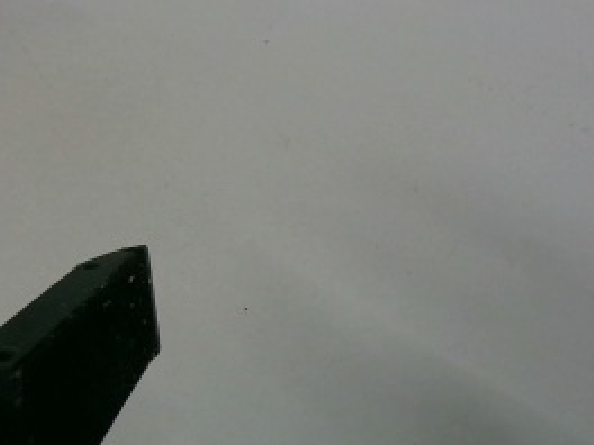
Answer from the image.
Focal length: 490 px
Estimate the distance between the camera and point (x=399, y=288).
Answer: Roughly 150 millimetres
Of the two, point (x=518, y=48) and point (x=115, y=331), which one is farther back?
Answer: Point (x=518, y=48)
how far between point (x=253, y=362) and point (x=565, y=185)
Answer: Roughly 125 millimetres
Between point (x=565, y=185) and point (x=253, y=362), which is at greater depth?
Answer: Point (x=565, y=185)
Is it point (x=102, y=61) or point (x=142, y=434) that's closer to the camera?
Answer: Point (x=142, y=434)
how far is point (x=142, y=434) from point (x=102, y=61) in real life
Answer: Roughly 179 millimetres
How far off is point (x=399, y=288) from point (x=518, y=48)?
Answer: Roughly 146 millimetres
